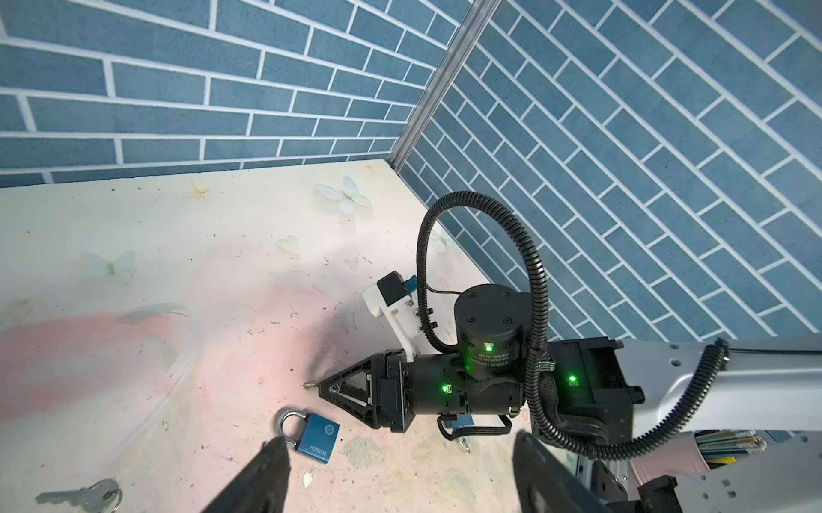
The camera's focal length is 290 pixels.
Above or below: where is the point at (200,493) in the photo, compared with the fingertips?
In the photo, the point at (200,493) is below the fingertips.
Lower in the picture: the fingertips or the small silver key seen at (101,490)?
The small silver key seen at (101,490) is lower in the picture.
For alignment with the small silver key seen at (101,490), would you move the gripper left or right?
Left, judging by the image.
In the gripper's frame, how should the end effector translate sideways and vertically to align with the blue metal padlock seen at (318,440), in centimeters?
Move the gripper 8.1 cm left and 18.3 cm down.
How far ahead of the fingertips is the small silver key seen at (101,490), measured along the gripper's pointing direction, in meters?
Still 0.068 m.
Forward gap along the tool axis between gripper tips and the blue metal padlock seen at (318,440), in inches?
About 5.4 in, forward only.
